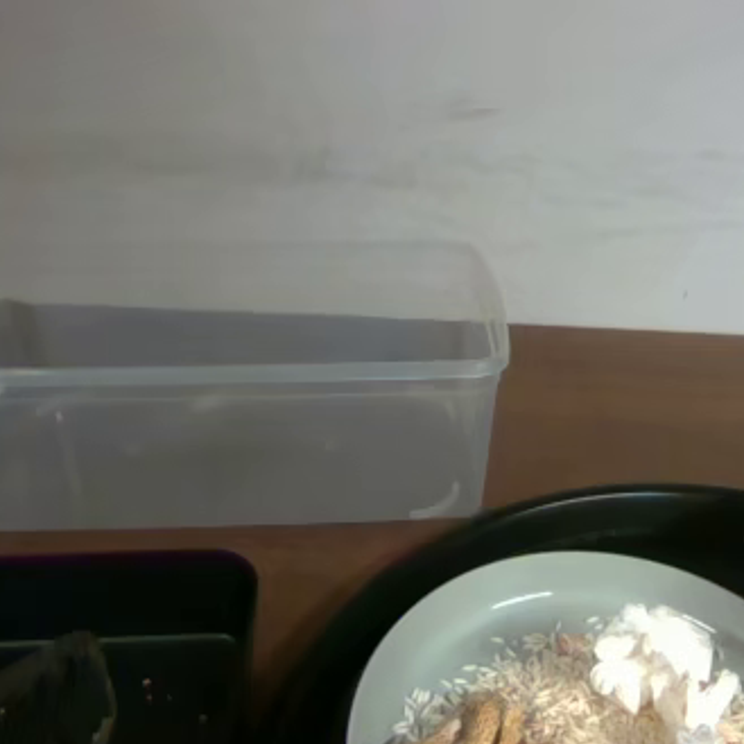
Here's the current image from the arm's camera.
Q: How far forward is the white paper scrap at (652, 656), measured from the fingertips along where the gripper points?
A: Close to 0.149 metres.
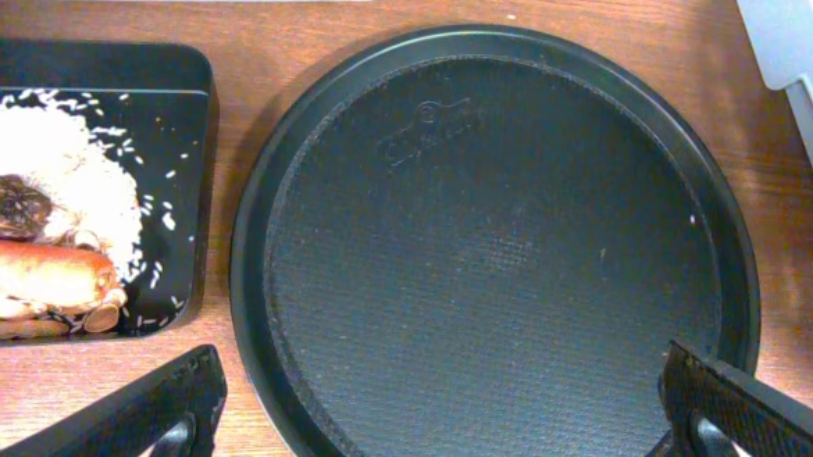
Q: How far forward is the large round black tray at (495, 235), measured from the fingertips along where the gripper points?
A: Close to 0.212 metres.
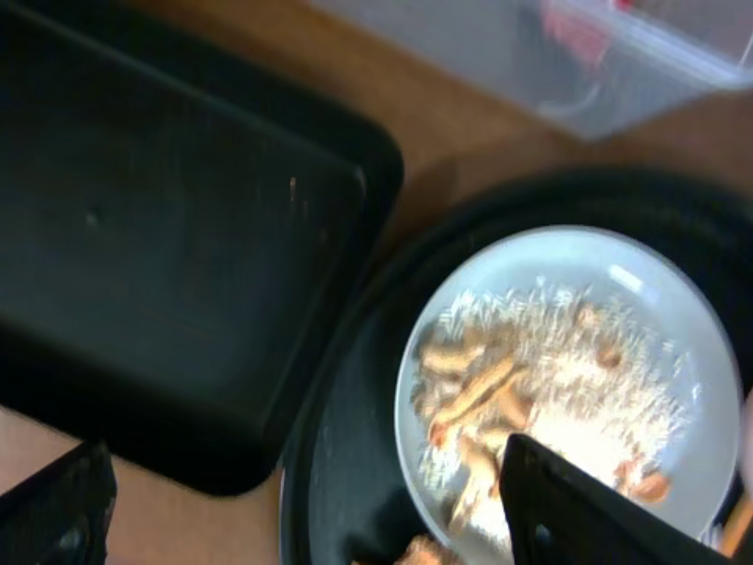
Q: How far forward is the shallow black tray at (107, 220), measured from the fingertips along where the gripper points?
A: Close to 0.180 metres.
